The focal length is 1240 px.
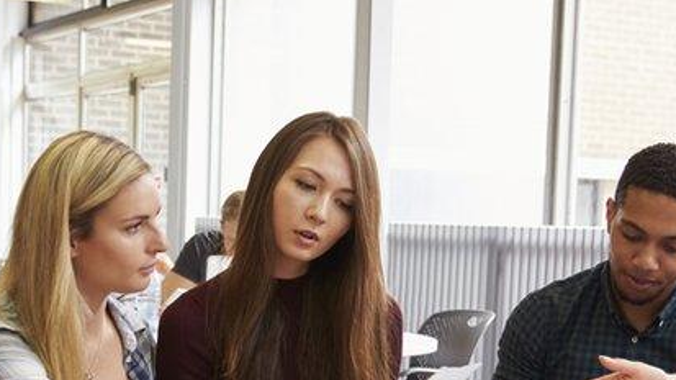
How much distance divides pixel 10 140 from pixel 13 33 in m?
1.05

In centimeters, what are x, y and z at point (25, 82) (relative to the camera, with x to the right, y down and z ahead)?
(-314, -108, 1233)

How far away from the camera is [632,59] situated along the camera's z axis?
6.07 meters

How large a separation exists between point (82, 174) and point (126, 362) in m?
0.39

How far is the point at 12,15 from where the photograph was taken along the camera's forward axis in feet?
39.8

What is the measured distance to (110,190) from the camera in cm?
220

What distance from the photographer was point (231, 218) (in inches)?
203

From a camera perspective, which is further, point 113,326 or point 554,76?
point 554,76

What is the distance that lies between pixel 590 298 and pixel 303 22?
587cm

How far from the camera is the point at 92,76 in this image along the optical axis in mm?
10868

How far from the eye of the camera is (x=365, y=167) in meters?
2.56

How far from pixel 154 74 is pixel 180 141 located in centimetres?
129

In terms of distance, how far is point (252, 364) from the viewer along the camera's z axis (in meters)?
2.45

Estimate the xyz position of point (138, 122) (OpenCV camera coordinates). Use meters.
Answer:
(-1.65, -0.56, 10.16)

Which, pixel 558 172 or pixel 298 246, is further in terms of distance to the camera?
pixel 558 172

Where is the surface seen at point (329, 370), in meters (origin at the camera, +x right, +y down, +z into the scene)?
(-0.02, 0.37, 2.53)

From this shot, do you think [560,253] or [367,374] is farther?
[560,253]

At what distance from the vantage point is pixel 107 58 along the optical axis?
35.5ft

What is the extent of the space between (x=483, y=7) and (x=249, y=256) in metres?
4.64

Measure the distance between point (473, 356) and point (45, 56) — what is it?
756 centimetres

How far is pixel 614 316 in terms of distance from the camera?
105 inches
